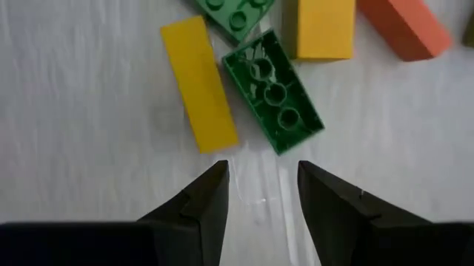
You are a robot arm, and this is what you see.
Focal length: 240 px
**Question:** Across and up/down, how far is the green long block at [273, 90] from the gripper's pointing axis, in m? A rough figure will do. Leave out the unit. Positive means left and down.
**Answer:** [-0.01, -0.03]

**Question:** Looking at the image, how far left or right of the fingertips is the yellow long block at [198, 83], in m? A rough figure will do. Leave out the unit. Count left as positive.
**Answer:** 0.03

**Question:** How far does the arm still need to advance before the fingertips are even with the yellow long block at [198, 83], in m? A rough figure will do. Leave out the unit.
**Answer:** 0.04

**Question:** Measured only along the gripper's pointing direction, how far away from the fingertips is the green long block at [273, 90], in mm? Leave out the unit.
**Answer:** 41

